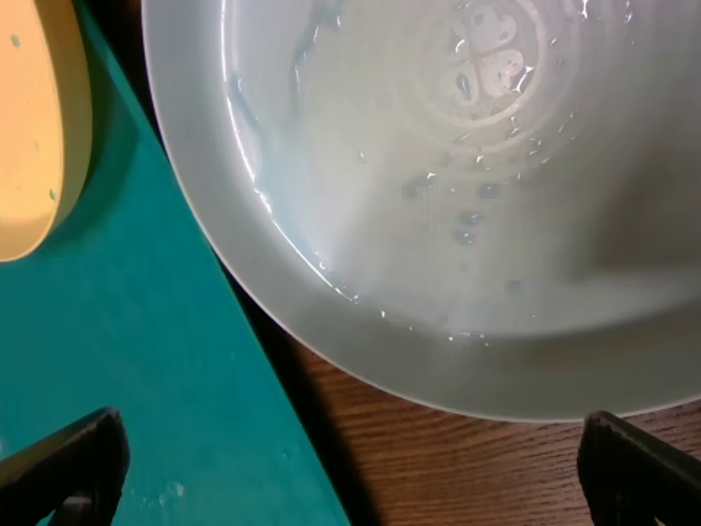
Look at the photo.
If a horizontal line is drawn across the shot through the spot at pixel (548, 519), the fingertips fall above it.
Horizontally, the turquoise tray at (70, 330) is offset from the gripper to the left.
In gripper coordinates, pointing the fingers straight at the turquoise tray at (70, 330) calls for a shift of 142 mm to the left and 59 mm down.
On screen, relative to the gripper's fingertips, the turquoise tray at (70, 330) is higher.
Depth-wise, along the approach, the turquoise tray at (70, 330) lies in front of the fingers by 129 mm.
